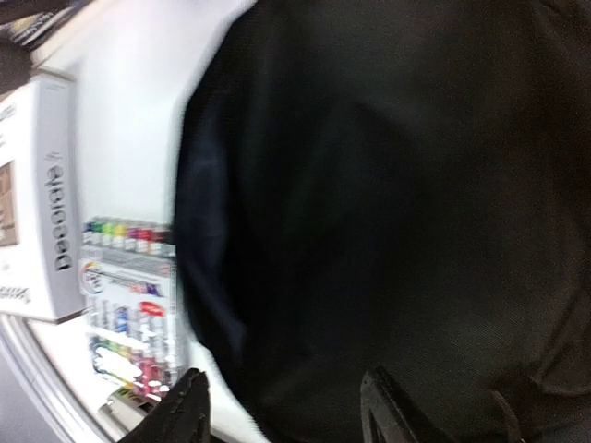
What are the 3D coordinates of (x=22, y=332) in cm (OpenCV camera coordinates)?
(-31.4, 13.0, 26.8)

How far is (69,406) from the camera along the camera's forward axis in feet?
0.847

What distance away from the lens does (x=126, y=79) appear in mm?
217

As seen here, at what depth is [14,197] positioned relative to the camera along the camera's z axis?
0.674ft

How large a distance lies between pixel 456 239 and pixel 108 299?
24.5 centimetres

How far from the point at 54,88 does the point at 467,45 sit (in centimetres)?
31.5

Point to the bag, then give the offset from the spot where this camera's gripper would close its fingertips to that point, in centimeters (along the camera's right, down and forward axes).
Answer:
[397, 184], offset (5.5, -7.1, 6.6)

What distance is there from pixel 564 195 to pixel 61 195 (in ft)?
1.178

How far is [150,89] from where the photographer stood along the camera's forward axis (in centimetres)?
21.2

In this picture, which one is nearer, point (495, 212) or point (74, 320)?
point (495, 212)

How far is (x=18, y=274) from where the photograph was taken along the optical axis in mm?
210

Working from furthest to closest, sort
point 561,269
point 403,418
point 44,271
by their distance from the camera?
point 44,271
point 561,269
point 403,418

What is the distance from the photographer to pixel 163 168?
0.697ft

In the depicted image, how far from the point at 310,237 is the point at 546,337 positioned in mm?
158

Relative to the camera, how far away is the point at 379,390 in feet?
0.263

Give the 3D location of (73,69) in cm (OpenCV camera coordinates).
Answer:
(-20.5, -14.5, 23.1)

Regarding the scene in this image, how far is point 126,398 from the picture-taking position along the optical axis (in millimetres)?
219

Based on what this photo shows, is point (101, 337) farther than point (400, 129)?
Yes
